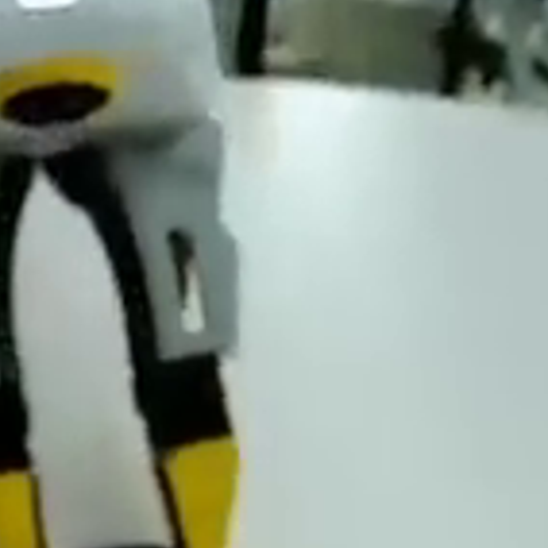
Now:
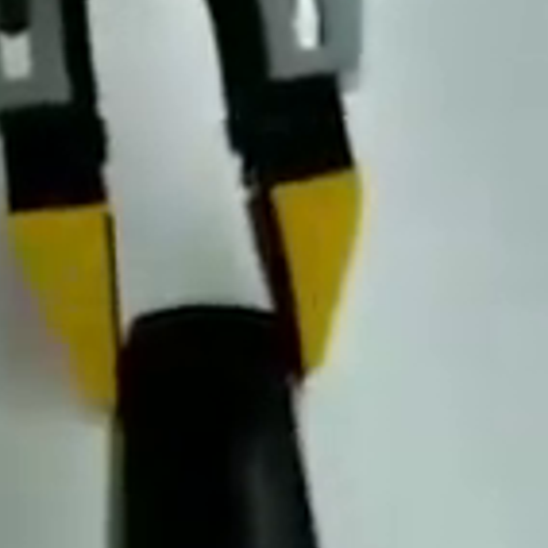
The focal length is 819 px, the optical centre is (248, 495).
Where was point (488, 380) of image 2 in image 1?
out of view
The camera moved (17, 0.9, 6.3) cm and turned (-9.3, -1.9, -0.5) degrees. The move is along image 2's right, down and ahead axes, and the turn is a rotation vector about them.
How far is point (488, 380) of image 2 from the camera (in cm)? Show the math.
Same point in image 1: out of view, so can't triangulate
Depth by eye ~ 20.9 cm
